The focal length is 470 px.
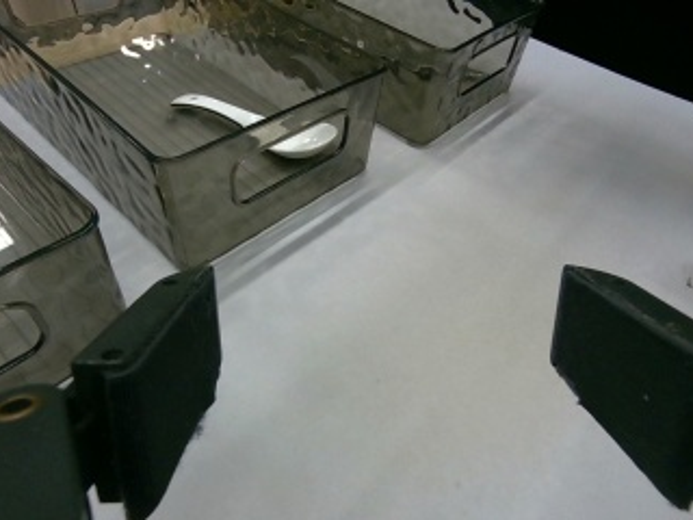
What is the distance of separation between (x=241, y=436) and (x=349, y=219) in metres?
0.147

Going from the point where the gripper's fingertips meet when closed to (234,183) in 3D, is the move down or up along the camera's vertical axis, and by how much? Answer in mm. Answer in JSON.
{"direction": "up", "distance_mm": 46}

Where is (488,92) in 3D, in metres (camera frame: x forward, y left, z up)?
(0.400, -0.121, 0.144)

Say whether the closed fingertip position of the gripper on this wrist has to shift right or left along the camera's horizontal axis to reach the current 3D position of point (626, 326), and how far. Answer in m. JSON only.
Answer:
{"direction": "right", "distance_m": 0.036}

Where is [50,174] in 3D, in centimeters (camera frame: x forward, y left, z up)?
(18.5, 11.6, 3.4)

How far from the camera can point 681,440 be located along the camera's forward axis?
6.8 centimetres

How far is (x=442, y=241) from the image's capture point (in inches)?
11.53

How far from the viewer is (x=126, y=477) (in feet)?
0.220

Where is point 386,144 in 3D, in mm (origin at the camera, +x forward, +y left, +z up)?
(356, -30, 88)

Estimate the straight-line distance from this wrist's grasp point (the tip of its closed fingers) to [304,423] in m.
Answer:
0.118

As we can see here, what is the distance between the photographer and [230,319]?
23.9cm

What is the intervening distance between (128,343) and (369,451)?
15.6 centimetres

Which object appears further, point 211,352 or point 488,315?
point 488,315

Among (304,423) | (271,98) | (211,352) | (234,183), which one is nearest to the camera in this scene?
(211,352)

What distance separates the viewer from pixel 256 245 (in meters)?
0.273

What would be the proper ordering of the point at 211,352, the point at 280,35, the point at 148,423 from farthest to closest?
the point at 280,35, the point at 211,352, the point at 148,423

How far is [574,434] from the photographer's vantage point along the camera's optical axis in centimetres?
21.7

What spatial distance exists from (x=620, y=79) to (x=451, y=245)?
0.343 metres

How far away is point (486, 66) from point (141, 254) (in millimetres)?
288

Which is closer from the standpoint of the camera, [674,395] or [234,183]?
[674,395]

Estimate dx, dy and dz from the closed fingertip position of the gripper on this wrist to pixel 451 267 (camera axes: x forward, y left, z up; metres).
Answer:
(0.165, -0.052, 0.003)

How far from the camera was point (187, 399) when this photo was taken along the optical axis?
8.3 cm

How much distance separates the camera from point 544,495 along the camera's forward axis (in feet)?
0.649

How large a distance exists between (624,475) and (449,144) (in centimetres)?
24.9

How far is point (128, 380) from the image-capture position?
0.064 metres

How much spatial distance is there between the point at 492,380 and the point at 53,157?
0.991 ft

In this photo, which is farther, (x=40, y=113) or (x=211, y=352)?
(x=40, y=113)
